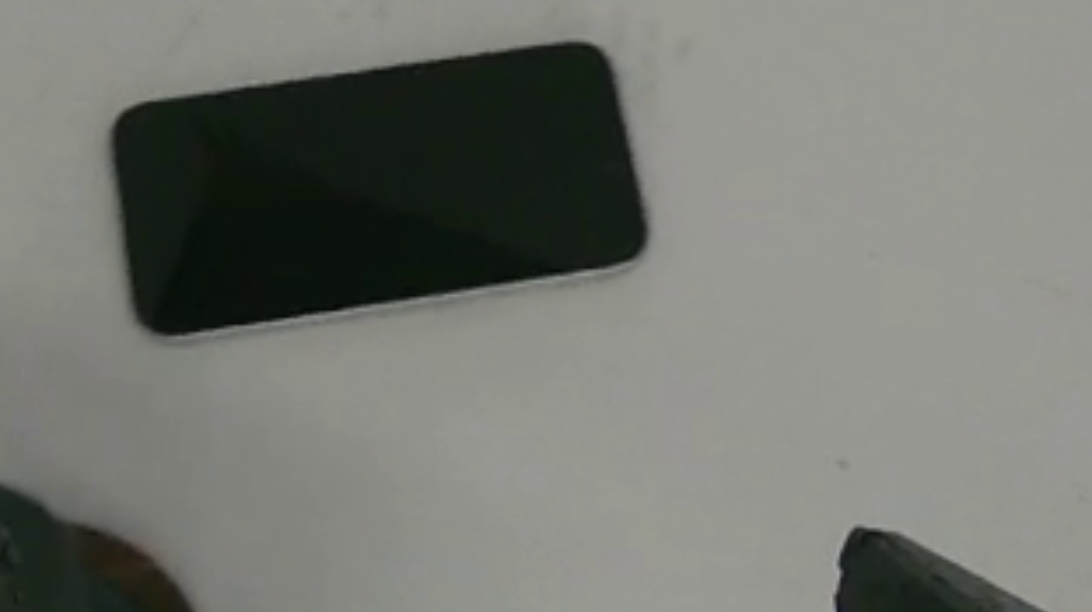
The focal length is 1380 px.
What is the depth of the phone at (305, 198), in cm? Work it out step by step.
Real size ≈ 14.4 cm
Opposite edges: (124, 226), (629, 149)
Apparent size = √((629 − 124)² + (226 − 149)²) = 511 px
Distance = focal length × real size / apparent size = 1380 × 14.4 / 511 = 38.9 cm
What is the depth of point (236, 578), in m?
0.370
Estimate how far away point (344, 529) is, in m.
0.375
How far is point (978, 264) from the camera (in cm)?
40.0
